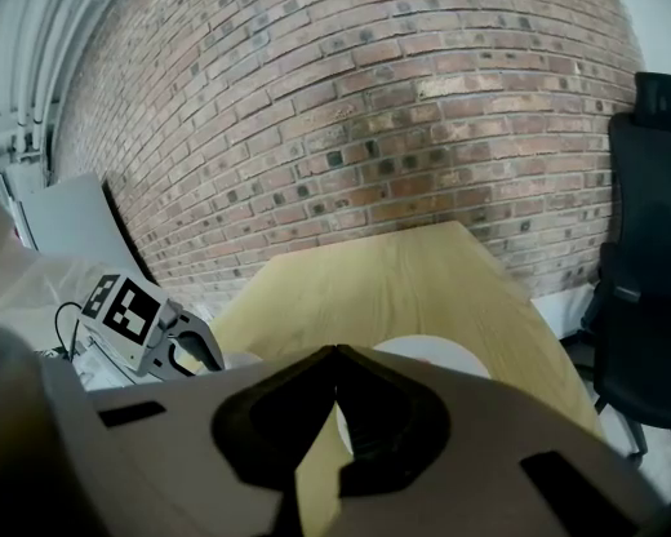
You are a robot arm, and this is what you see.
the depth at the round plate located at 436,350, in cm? 20.3 cm
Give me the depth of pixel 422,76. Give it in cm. 31.5 cm
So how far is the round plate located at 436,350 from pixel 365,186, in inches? 17.4 in
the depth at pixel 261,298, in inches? 17.6 in
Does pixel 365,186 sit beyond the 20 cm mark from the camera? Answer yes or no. Yes
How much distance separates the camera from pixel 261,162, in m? 0.515 m
